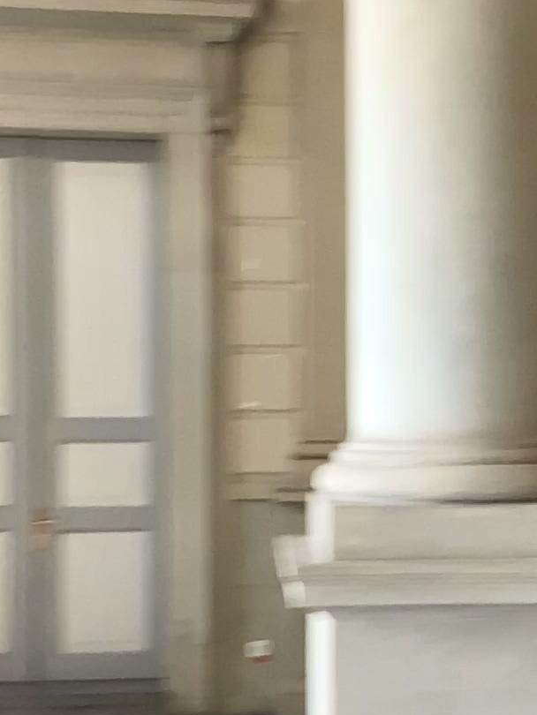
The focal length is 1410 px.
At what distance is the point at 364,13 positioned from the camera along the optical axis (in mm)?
3471

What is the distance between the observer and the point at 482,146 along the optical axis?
11.3 feet

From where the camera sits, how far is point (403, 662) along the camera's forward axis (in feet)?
10.6

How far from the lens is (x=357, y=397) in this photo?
344 centimetres

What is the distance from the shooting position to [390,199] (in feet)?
11.2

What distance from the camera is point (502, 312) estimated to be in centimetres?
342

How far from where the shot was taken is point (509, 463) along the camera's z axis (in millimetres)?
3379
